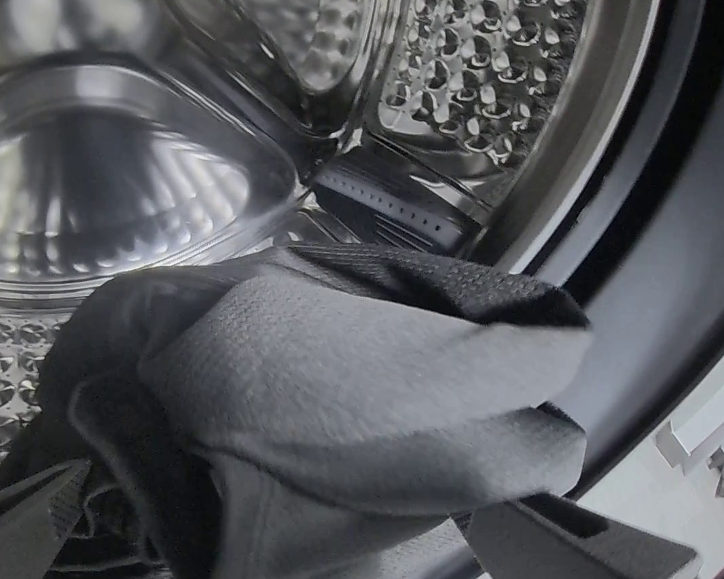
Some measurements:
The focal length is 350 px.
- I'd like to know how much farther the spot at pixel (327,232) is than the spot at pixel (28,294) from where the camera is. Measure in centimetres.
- 13.6 centimeters
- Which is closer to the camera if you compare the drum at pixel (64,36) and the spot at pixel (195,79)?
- The drum at pixel (64,36)
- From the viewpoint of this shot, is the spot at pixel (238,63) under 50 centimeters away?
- Yes
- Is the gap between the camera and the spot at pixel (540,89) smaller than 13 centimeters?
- No
